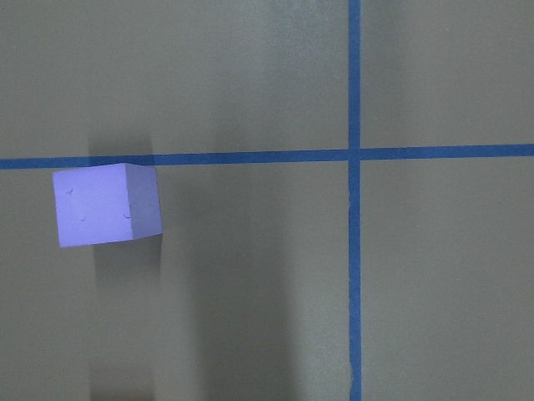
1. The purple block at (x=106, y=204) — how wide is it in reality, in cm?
Close to 8.2 cm.
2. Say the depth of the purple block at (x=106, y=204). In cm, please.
Around 30.2 cm.
